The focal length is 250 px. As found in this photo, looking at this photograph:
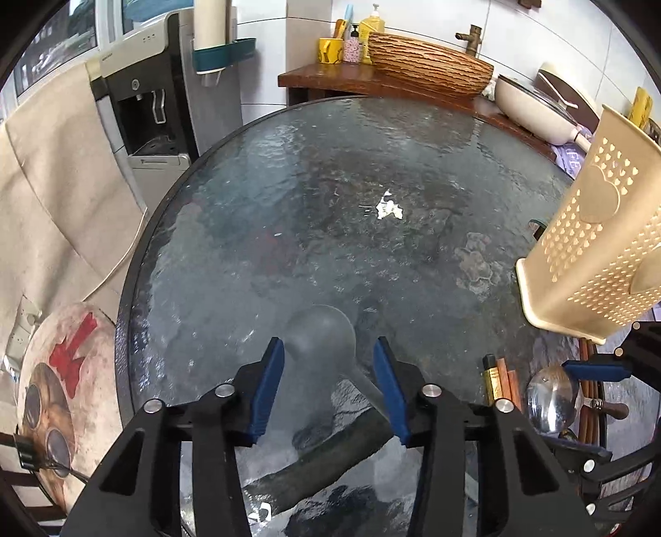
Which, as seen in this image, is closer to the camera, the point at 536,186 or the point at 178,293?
the point at 178,293

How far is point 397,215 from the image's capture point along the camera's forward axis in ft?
0.633

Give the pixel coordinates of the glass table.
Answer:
(331,186)

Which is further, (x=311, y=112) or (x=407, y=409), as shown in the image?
(x=311, y=112)

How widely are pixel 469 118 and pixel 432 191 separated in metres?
0.376

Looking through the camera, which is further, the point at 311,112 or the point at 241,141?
the point at 311,112

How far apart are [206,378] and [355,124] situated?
13.07 inches

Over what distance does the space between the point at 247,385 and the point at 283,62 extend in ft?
2.586

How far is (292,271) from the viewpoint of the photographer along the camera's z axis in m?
0.158

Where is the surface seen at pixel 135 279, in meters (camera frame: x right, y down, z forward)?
(-0.143, 0.001, 0.146)

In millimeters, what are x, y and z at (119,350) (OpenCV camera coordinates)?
(-135, 47, 116)

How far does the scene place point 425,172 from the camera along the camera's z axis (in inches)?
9.33

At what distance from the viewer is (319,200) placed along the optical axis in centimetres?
19.7

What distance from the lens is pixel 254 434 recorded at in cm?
6.5

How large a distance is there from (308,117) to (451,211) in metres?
0.239

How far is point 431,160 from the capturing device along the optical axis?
0.253m

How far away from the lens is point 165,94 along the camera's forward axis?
393 mm

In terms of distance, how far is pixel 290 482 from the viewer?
0.297 ft
